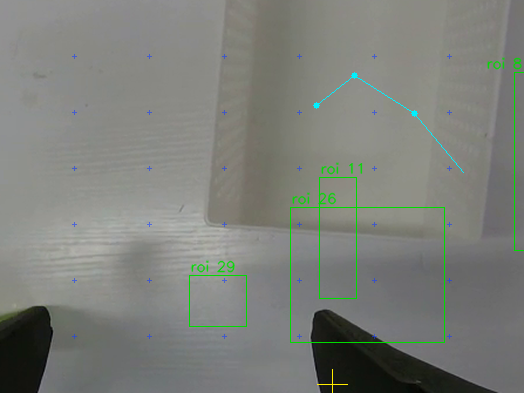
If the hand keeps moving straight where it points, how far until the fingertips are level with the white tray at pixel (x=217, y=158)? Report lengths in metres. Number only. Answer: 0.174
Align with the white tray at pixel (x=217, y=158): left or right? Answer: right
